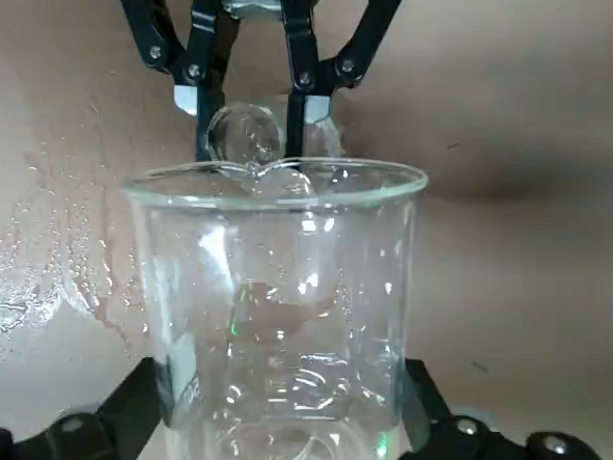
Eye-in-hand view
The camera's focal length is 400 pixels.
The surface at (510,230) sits 347mm from the camera.
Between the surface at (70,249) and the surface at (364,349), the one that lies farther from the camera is the surface at (70,249).
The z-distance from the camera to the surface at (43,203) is 341mm.
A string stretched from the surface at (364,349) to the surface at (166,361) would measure 169mm.
